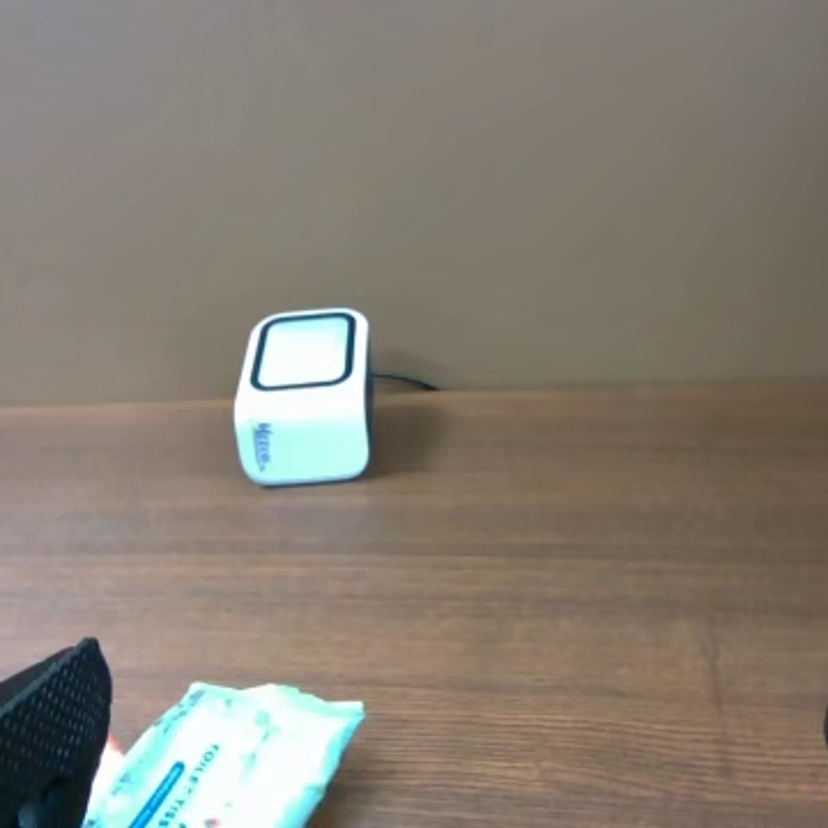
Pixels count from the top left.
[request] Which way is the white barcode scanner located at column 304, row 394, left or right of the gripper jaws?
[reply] Hmm, left.
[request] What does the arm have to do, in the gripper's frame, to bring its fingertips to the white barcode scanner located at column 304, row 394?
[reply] Go 11.4 cm left, 12.9 cm down and 39.3 cm forward.
